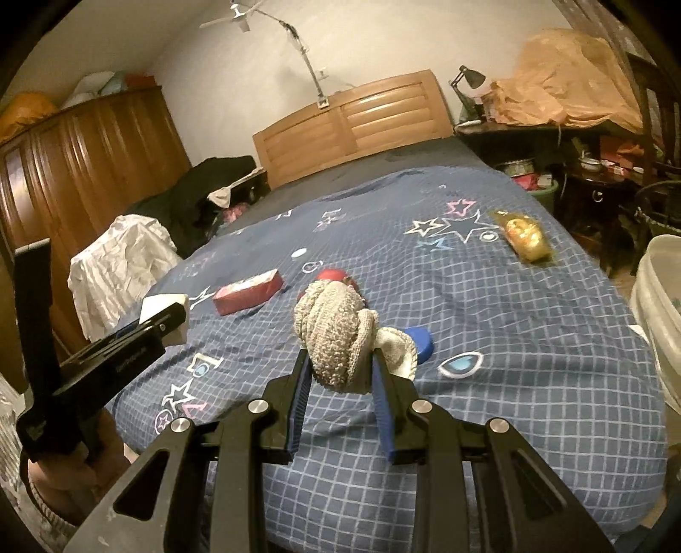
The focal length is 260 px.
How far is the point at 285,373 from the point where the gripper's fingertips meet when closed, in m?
0.171

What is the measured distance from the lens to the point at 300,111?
165.5 cm

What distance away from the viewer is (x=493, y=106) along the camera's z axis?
1.092 m

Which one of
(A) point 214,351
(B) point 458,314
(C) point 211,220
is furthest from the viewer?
(C) point 211,220

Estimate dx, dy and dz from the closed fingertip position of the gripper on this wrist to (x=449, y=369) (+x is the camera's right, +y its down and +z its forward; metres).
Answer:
(0.083, 0.025, 0.054)

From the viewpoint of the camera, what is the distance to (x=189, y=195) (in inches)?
66.13

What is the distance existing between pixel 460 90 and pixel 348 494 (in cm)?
203.8

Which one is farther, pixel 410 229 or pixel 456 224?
pixel 410 229

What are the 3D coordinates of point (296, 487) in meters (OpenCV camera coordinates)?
(-0.034, 0.153, 0.157)

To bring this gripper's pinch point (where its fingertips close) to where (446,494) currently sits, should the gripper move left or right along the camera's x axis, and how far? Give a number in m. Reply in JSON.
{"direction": "right", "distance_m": 0.022}

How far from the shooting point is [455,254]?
1.098 ft

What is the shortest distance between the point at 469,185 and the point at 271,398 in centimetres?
66.0

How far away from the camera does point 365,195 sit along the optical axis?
825 millimetres

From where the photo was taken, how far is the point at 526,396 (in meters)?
0.145

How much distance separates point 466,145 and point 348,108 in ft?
3.018

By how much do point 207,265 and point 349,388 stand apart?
2.995ft

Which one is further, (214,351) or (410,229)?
(410,229)

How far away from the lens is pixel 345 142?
1.693 m

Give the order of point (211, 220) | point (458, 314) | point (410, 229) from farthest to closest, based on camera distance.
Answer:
point (211, 220) > point (410, 229) > point (458, 314)

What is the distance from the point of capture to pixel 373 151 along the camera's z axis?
1667 millimetres

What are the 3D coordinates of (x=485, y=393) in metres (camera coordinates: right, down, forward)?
(0.108, 0.077, 0.161)

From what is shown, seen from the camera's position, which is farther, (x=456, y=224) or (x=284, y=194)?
(x=284, y=194)

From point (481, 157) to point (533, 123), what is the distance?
0.361 metres

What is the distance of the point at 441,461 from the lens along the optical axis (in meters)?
0.050

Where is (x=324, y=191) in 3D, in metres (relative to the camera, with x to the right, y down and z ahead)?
(-0.076, -0.473, 1.190)

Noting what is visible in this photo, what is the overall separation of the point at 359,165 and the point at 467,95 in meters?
0.961

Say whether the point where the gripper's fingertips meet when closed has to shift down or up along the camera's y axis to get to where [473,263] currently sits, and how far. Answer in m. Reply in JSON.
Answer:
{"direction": "up", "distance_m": 0.070}
